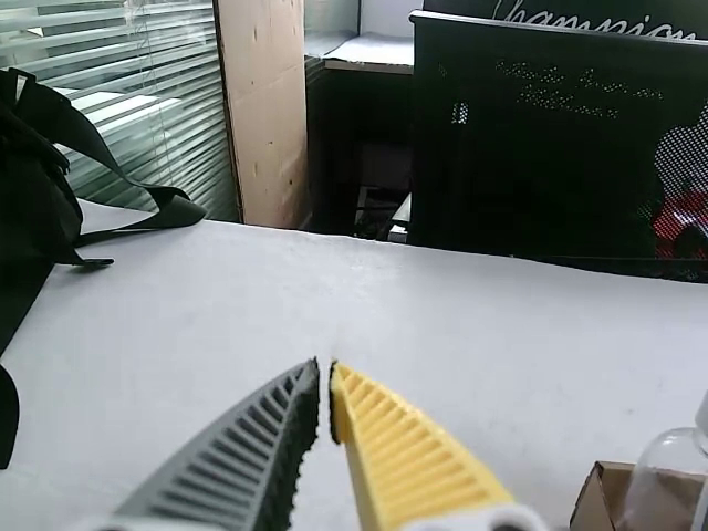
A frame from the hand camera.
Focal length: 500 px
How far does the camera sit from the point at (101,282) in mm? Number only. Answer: 433
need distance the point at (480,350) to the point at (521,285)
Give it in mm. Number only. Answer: 105
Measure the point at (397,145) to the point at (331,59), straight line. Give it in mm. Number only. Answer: 429
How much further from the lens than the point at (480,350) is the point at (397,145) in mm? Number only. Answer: 1482
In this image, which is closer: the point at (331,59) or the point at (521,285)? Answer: point at (521,285)
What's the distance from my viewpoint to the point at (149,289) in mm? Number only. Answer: 428
